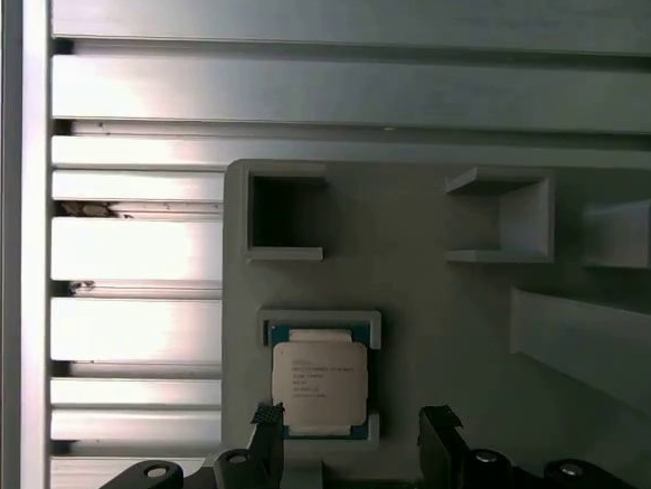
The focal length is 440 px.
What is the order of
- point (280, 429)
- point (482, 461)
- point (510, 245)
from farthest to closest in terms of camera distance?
point (510, 245), point (280, 429), point (482, 461)

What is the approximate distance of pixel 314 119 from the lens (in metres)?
0.220

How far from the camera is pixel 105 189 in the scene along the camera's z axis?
219mm

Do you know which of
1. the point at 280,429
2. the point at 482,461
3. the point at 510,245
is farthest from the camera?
the point at 510,245

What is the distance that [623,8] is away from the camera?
224 mm

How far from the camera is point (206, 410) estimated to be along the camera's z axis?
0.220 m

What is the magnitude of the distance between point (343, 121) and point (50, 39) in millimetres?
151

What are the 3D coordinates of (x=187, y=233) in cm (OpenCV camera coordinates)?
(-6.8, -0.5, 21.9)

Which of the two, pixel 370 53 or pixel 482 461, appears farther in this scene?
pixel 370 53

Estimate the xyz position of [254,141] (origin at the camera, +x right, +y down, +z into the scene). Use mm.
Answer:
(-35, -51, 220)

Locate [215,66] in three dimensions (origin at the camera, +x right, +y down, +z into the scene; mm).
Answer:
(-54, -88, 219)

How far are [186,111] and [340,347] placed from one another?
0.449 feet

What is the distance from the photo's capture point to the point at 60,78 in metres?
0.217

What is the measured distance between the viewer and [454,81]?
0.222 metres

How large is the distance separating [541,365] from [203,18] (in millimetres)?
241

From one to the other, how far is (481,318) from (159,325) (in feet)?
0.522

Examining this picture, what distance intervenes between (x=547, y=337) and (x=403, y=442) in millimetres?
86

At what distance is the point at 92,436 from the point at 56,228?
106mm

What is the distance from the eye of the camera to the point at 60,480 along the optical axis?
217mm

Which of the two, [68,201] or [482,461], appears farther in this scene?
[68,201]

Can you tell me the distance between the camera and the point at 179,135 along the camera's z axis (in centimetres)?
22.1

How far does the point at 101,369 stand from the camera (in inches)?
8.66

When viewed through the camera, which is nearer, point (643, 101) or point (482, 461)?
point (482, 461)
